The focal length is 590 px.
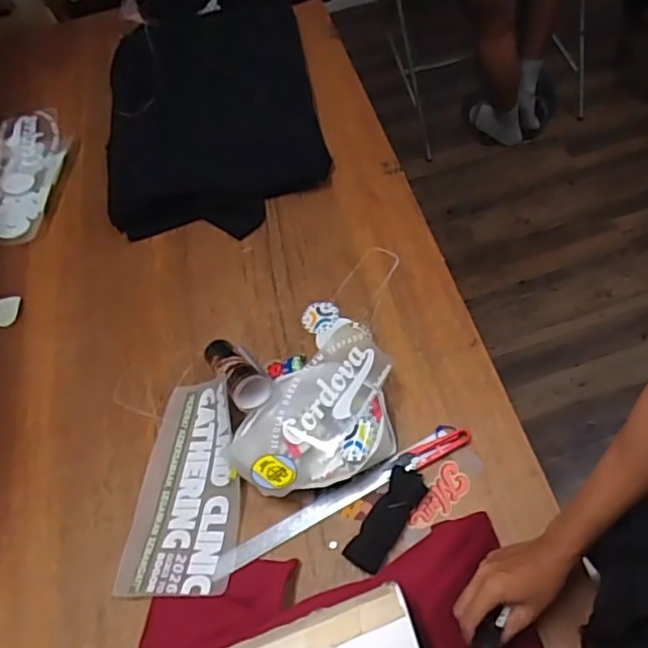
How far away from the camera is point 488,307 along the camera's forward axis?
68.02 inches

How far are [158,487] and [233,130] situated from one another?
3.211 ft

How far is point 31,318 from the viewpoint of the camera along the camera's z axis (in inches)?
42.00

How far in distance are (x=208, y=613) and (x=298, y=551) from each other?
118 mm

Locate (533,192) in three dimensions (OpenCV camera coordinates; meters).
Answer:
(0.727, -0.454, 1.925)

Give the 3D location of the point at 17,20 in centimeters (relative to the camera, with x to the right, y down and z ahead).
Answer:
(-64.8, -67.0, 151.7)

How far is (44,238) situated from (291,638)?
0.850 metres

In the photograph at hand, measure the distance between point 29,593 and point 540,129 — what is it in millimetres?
2003

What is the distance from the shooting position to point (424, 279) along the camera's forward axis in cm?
90.6

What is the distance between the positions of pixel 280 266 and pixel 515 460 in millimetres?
495

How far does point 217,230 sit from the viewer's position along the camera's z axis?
41.74 inches

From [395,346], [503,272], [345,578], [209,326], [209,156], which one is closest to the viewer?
[345,578]

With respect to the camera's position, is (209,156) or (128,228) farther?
(209,156)

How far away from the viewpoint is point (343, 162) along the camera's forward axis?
1096mm

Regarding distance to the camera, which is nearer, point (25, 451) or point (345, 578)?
point (345, 578)

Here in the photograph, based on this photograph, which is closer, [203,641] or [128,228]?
[203,641]

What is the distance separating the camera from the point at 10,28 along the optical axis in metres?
1.520

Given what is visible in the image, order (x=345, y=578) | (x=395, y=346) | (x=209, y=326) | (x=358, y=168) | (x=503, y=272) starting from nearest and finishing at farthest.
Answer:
(x=345, y=578) < (x=395, y=346) < (x=209, y=326) < (x=358, y=168) < (x=503, y=272)

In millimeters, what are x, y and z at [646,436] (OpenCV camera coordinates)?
(278, 97, 456)

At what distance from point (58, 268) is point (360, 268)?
1.666ft

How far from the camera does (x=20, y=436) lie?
935mm

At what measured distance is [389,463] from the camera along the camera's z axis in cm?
76.4

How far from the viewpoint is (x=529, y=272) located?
1772 mm
